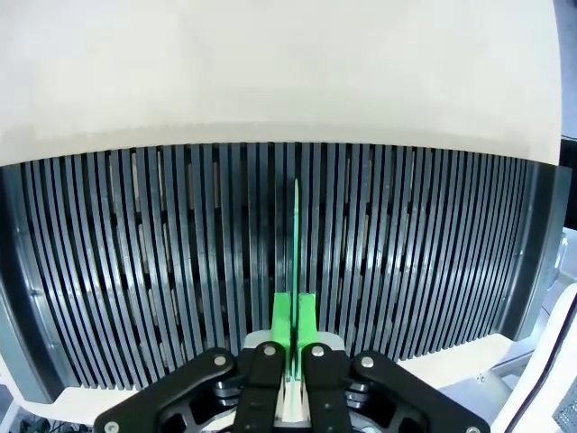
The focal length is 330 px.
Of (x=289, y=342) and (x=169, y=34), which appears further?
(x=169, y=34)

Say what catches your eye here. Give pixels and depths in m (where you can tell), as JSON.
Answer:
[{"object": "rack", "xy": [180, 253], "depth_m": 0.190}, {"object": "board", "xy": [296, 235]}]

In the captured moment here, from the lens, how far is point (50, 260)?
0.554ft

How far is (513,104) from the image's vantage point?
0.759 feet

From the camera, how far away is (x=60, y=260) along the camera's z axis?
0.171 meters

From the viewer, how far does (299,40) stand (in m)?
0.186

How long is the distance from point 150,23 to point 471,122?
0.251 m

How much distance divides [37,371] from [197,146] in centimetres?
20.1

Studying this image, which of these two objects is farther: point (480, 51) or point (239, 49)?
point (480, 51)

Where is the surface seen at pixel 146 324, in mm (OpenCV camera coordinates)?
(-96, 67, 195)

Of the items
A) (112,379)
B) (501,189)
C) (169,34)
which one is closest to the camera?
(169,34)

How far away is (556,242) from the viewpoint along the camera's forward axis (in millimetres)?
231

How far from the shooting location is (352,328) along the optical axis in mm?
231

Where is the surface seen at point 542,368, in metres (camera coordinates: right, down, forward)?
(0.425, 0.242, 0.382)

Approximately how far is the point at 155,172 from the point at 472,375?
40.7cm

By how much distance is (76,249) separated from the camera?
175 mm

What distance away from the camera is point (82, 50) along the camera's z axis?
0.157 metres

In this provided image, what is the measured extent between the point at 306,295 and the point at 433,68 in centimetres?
19.3
